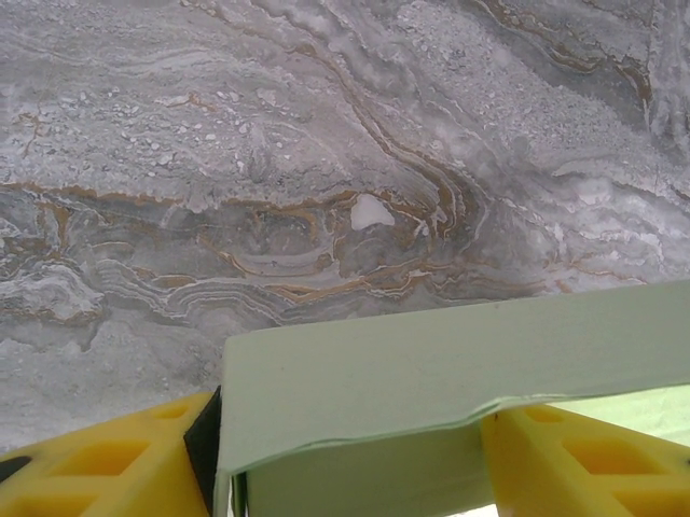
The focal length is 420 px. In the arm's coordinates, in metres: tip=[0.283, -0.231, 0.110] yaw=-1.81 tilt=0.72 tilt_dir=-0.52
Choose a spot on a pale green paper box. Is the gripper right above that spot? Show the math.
Pale green paper box: pixel (350, 417)
Where the gripper would land: (356, 418)
Error right in the picture ≈ -0.006 m
Error up in the picture ≈ 0.003 m
Picture right, in the arm's axes = (cos(yaw), sin(yaw)) = (cos(-1.81), sin(-1.81)) = (-0.237, -0.972)
Picture up, in the arm's axes = (-sin(yaw), cos(yaw)) = (0.972, -0.237)
Move = error right · picture right + error up · picture up = -0.006 · (-0.237, -0.972) + 0.003 · (0.972, -0.237) = (0.004, 0.005) m
Target = tip + move = (0.283, -0.231) + (0.004, 0.005) = (0.287, -0.226) m
Length of the move = √(0.004² + 0.005²) = 0.006 m
Lined up (within 0.02 m)? 0.006 < 0.02, so yes
